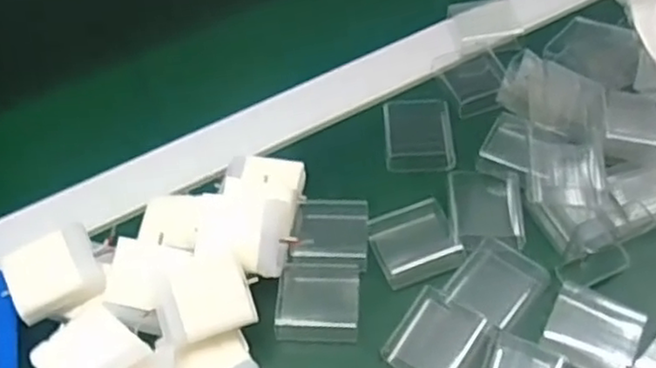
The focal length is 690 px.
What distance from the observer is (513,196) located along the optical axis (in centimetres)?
41.1

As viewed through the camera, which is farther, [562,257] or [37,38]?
[37,38]

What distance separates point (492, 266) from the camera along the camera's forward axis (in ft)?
1.26

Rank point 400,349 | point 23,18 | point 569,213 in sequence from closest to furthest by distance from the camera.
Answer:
point 400,349 → point 569,213 → point 23,18

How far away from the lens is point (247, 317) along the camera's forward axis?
1.158 ft

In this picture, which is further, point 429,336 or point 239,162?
point 239,162

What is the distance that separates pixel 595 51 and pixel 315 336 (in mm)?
264

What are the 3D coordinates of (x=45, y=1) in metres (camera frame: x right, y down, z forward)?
(-0.297, -0.192, 0.716)

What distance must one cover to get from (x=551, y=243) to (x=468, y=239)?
0.159 feet

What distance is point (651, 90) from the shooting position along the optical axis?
1.351 ft

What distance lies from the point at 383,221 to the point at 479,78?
13.9cm

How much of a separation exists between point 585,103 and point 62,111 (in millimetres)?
555

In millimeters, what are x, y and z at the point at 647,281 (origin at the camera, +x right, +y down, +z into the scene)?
(180, 55, 392)

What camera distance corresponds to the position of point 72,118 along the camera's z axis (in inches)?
30.02

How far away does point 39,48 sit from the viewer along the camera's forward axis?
724 mm

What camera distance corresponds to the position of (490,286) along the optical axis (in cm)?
37.6

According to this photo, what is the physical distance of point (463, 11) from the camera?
0.50 m

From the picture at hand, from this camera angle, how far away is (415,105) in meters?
0.45

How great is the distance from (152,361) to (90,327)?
0.115ft

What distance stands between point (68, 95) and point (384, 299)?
51.3 centimetres

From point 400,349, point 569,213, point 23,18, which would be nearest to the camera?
point 400,349

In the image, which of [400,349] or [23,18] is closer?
[400,349]

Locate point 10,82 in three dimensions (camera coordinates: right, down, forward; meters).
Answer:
(-0.329, -0.106, 0.707)
